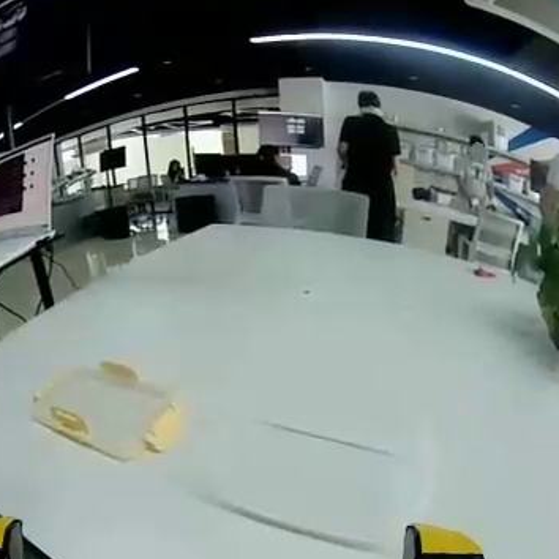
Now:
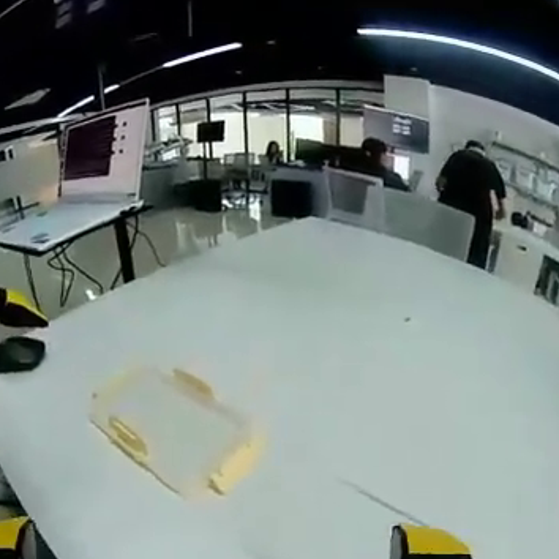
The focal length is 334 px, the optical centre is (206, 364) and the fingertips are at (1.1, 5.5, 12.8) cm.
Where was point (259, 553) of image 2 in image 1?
[201, 492]
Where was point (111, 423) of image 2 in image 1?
[53, 414]
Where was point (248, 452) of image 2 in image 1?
[175, 415]
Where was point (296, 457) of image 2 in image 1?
[219, 411]
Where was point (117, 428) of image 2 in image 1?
[59, 417]
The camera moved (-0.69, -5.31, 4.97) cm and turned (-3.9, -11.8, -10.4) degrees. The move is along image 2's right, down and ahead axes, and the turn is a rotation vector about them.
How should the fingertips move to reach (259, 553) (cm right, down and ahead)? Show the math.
Same point in image 1: (201, 492)
Lens distortion: too large to triangulate
Depth by eye ~ 23.0 cm
Right of the camera ~ 4.2 cm
Down from the camera ~ 14.9 cm
Offset = (right, down, depth) - fingertips = (4.2, 14.9, 23.0) - (1.1, 5.5, 12.8) = (3.1, 9.4, 10.2) cm
Would closing now pinch that exact spot? no
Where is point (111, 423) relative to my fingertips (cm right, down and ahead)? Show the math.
Same point in image 1: (53, 414)
Lens distortion: large, but it mostly cancels out here
Corrected for the turn = (53, 414) rotated by (3.9, 11.8, 10.4) degrees = (126, 368)
Parallax in y = 368 - 423 = -55 px
Pixels from centre = 368 - 364 = 4 px
Depth = (focal length * move down - pixels from centre * move ahead) / parallax = (334 * (-5.31) - 4 * 4.97) / (-55) = (-1773.54 - 19.88) / (-55) = -1793.42 / (-55) = 32.6 cm
Right of the camera ~ -9.6 cm
Down from the camera ~ 6.0 cm
Offset = (right, down, depth) - fingertips = (-9.6, 6.0, 32.6) - (1.1, 5.5, 12.8) = (-10.7, 0.5, 19.8) cm
Would closing now pinch that exact spot? no
